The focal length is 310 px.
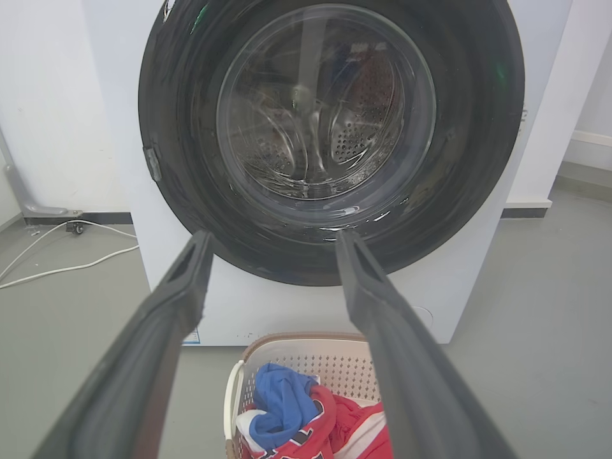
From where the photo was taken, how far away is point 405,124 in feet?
1.588

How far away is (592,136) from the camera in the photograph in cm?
150.1

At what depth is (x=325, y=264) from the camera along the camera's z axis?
0.513 m

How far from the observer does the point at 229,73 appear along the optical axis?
406 millimetres

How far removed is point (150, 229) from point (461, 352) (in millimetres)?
701

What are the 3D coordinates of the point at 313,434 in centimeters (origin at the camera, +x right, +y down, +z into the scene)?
(0.9, 27.3, 42.1)

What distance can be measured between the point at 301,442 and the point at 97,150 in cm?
107.1

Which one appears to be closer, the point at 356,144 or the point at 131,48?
the point at 131,48

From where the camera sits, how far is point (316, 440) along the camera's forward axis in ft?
1.385

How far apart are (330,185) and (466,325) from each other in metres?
0.528

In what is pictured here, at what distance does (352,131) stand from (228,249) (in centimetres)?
27.3

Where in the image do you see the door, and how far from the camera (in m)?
(329, 128), 0.493 m

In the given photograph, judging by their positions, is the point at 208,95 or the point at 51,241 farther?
the point at 51,241

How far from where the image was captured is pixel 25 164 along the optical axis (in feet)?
3.280

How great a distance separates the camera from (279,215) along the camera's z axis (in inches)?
20.46

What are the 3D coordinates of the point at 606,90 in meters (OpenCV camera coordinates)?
(1.337, -0.619, 1.403)

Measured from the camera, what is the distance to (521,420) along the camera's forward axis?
23.53 inches

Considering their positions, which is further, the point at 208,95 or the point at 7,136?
the point at 7,136
